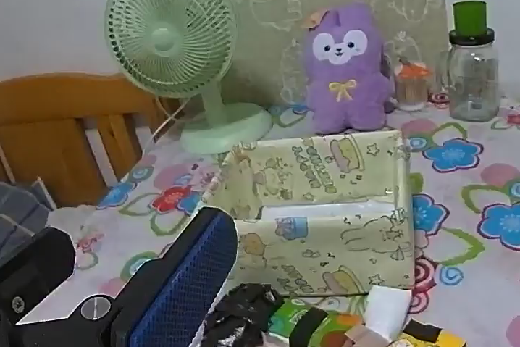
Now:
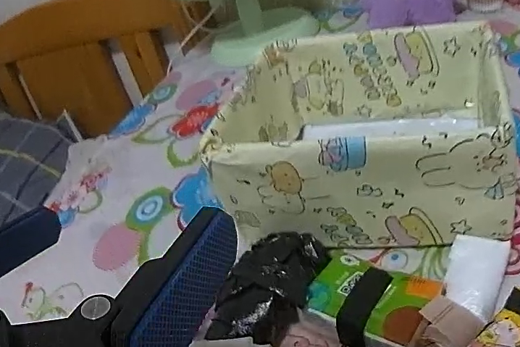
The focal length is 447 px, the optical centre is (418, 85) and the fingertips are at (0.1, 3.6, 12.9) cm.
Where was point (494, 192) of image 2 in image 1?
[396, 255]
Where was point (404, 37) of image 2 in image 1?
[337, 142]
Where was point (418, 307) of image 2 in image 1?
[344, 331]
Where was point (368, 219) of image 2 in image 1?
[310, 274]
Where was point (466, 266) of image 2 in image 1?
[379, 306]
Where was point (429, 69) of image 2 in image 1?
[357, 166]
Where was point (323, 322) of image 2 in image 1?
[280, 342]
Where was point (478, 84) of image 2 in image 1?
[393, 178]
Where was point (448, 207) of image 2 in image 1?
[365, 265]
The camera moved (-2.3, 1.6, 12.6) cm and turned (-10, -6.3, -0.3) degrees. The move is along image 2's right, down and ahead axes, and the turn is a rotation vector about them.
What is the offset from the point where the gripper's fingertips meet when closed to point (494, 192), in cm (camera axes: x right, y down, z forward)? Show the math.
Same point in image 1: (396, 255)
Lens distortion: too large to triangulate
Estimated depth ≈ 25.8 cm
Right of the camera ≈ 4.5 cm
Down from the camera ≈ 6.4 cm
From the fingertips = (right, down, depth) - fingertips = (4.5, 6.4, 25.8) - (0.1, 3.6, 12.9) = (4.4, 2.8, 12.9) cm
Between the fingers? no
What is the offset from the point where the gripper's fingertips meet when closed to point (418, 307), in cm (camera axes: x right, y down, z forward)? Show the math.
Same point in image 1: (344, 331)
Lens distortion: too large to triangulate
Estimated depth ≈ 22.3 cm
Right of the camera ≈ 0.0 cm
Down from the camera ≈ 12.1 cm
From the fingertips = (right, down, depth) - fingertips = (0.0, 12.1, 22.3) - (0.1, 3.6, 12.9) = (-0.1, 8.5, 9.4) cm
Between the fingers? no
